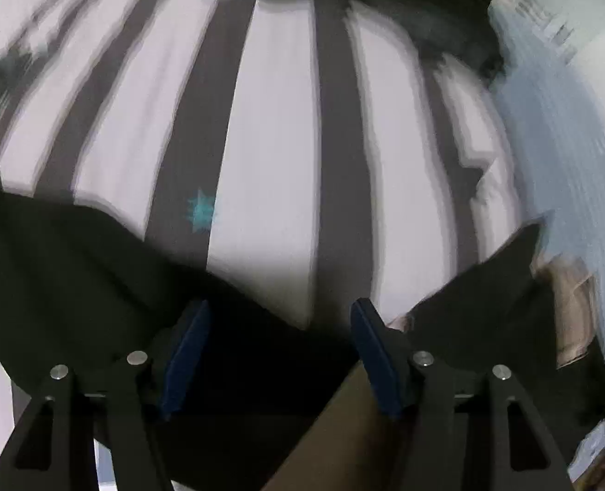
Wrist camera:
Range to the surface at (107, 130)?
I'd say 6.4 inches.
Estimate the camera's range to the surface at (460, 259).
The surface at (460, 259) sits about 7.7 inches away.
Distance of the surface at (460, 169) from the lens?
About 8.4 inches from the camera.
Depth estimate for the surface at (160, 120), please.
I'd say 6.8 inches.
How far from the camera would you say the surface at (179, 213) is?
Roughly 6.4 inches.
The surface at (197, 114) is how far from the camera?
Roughly 7.0 inches from the viewpoint.
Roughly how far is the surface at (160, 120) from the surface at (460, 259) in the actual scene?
Approximately 9.8 inches.
